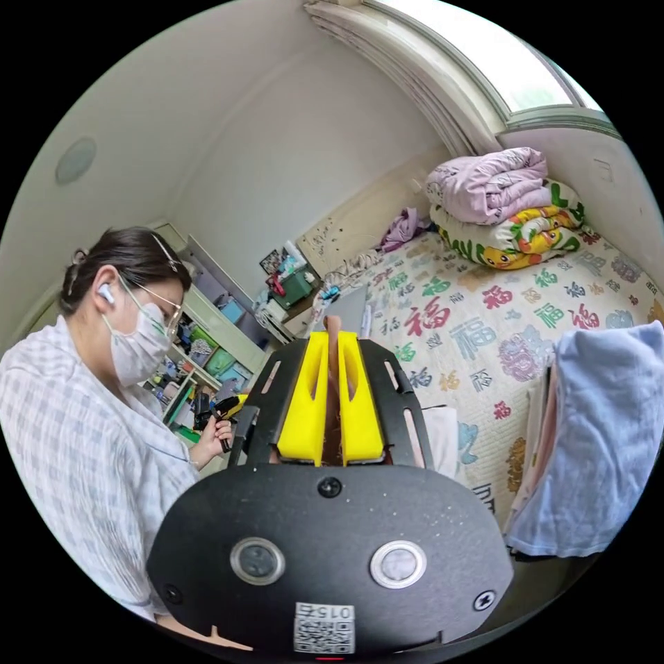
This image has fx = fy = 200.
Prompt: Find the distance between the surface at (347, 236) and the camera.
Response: Approx. 2.77 m.

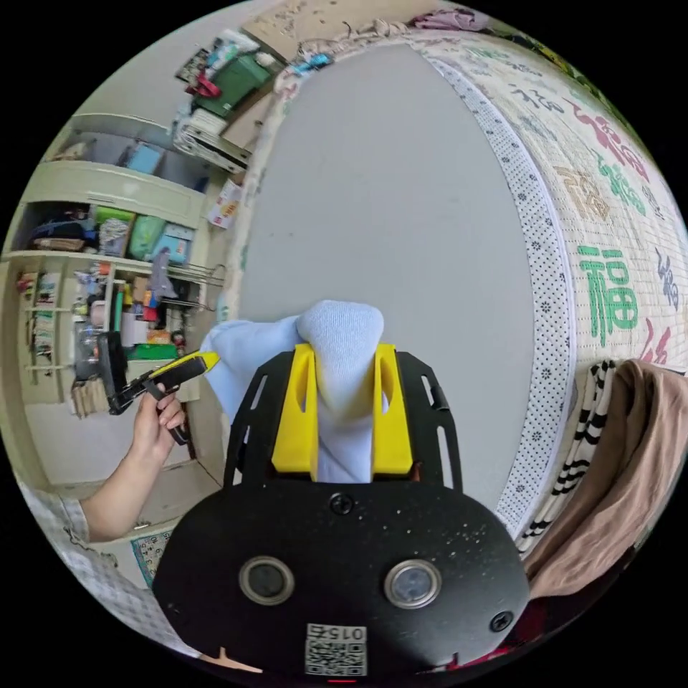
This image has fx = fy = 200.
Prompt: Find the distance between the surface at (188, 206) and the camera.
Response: Approx. 1.82 m.

